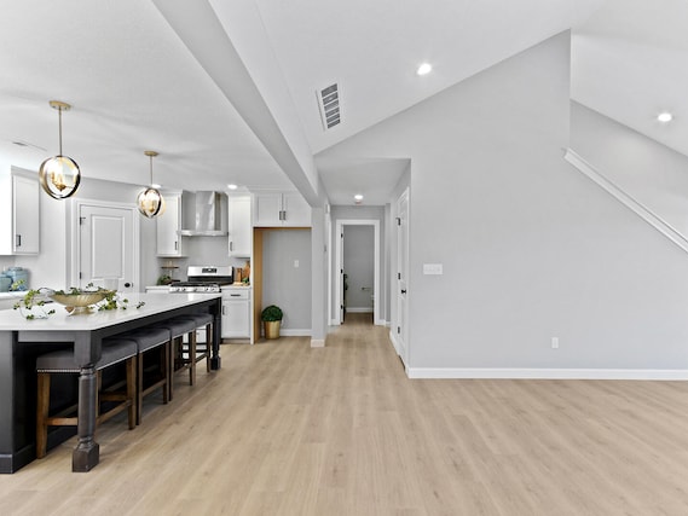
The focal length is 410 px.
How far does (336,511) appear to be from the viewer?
205 centimetres

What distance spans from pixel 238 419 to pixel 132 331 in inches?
46.3

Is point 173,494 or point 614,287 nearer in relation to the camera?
point 173,494

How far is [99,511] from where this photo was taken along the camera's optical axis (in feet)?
6.87

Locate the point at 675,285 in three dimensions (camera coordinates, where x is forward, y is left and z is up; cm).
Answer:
(433, -362, -30)

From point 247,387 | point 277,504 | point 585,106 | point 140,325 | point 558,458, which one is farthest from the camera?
point 585,106

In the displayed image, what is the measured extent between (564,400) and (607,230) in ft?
6.47

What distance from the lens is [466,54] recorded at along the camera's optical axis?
3.92m

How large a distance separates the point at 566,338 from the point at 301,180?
132 inches

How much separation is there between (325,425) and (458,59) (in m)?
3.57

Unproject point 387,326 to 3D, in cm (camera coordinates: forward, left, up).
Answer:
(792, -86, -135)

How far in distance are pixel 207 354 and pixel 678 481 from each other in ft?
14.1

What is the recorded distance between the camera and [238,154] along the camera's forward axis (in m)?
4.20

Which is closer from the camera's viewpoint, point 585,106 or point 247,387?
point 247,387

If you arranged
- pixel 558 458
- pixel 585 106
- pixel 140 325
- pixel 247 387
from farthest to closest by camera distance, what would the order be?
pixel 585 106, pixel 247 387, pixel 140 325, pixel 558 458

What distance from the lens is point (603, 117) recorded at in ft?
18.8

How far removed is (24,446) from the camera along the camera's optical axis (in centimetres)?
260

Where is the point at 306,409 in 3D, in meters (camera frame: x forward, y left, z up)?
(3.53, 0.32, -1.31)

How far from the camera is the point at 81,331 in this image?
255 cm

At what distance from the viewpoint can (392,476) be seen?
238 cm

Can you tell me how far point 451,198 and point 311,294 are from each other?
10.5 feet

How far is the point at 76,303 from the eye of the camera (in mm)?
2959

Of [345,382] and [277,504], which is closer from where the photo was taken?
[277,504]
